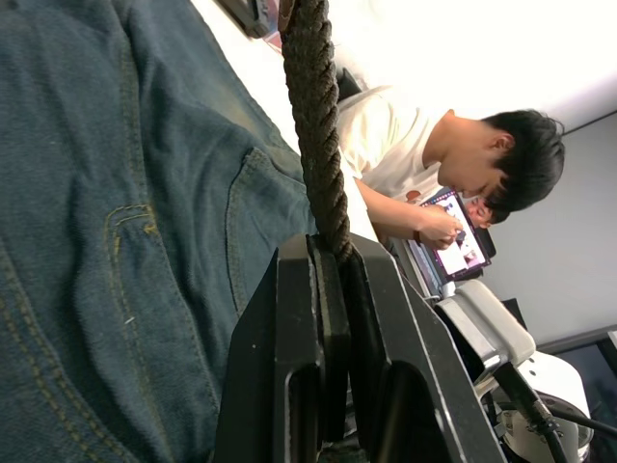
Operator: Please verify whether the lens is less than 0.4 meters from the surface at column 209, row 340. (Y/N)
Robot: Y
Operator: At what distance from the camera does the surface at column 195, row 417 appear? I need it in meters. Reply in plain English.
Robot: The depth of the surface at column 195, row 417 is 0.161 meters.
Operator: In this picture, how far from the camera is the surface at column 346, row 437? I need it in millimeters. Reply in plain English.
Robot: Relative to the camera, the surface at column 346, row 437 sits at a depth of 68 millimeters.
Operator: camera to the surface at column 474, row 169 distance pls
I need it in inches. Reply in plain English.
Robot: Seen from the camera, the surface at column 474, row 169 lies at a depth of 34.6 inches.
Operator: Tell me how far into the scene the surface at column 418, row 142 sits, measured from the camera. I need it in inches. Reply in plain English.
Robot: The depth of the surface at column 418, row 142 is 35.7 inches.
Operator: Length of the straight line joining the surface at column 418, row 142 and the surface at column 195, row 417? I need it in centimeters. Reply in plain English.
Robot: The distance separating the surface at column 418, row 142 and the surface at column 195, row 417 is roughly 86.0 centimeters.
